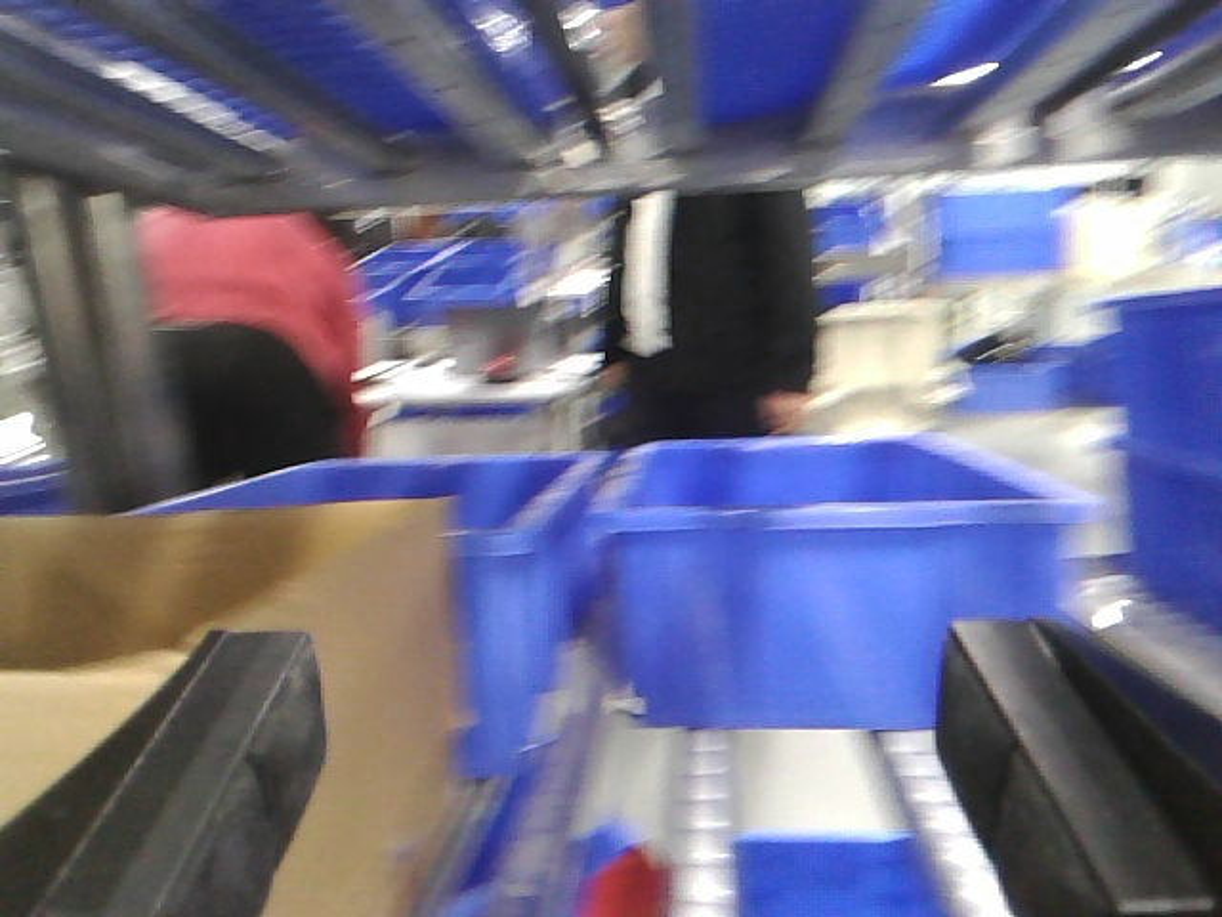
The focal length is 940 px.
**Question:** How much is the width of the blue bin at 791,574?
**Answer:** 32.3 cm

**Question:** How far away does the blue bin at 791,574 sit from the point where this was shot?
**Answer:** 69.3 cm

